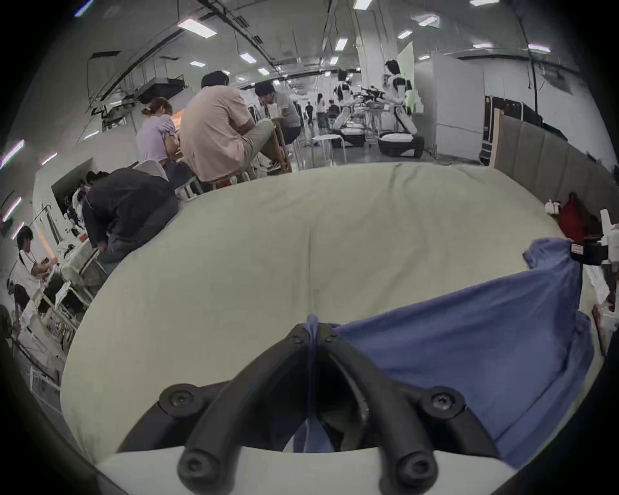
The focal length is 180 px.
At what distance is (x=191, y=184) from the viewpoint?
4.543ft

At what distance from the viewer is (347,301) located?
26.2 centimetres

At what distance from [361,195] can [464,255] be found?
0.320 meters

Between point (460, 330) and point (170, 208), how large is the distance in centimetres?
101.0

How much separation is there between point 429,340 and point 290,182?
2.147 feet

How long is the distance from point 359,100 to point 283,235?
3326 millimetres

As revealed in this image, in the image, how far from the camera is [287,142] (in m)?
2.020

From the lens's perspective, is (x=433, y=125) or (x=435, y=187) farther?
(x=433, y=125)

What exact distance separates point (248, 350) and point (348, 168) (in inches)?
28.22

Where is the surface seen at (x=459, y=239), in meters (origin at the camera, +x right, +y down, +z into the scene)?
(0.326, -0.019, 0.313)

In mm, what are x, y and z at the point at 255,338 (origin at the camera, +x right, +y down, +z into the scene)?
(-77, 129, 234)

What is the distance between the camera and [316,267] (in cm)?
32.2

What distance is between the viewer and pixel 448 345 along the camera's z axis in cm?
14.6

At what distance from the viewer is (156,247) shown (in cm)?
50.4

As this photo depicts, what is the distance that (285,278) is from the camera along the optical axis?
1.027 feet

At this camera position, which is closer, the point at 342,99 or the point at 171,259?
the point at 171,259

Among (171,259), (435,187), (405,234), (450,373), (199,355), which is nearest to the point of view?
(450,373)

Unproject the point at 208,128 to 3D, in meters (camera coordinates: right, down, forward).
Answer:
(-0.582, -0.689, 0.803)

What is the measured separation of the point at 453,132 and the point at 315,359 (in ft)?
11.092

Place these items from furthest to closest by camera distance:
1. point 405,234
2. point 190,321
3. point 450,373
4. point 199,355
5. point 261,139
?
point 261,139 > point 405,234 > point 190,321 > point 199,355 > point 450,373

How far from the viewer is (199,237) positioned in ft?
1.575

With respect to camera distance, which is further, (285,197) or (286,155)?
(286,155)

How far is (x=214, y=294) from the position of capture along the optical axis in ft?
1.008
